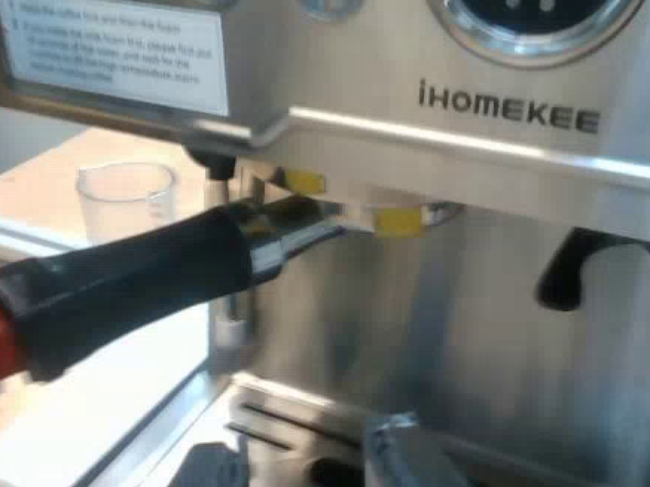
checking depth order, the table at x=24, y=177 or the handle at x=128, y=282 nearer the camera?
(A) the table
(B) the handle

B

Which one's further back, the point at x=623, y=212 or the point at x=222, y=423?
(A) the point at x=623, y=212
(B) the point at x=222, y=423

B

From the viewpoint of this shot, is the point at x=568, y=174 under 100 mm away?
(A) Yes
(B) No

B

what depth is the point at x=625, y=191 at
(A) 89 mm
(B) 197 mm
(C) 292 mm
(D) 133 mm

B

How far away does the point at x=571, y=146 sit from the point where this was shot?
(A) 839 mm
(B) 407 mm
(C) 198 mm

C

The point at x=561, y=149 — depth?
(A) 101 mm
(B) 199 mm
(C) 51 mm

B

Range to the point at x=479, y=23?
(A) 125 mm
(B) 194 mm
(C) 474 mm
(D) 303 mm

B

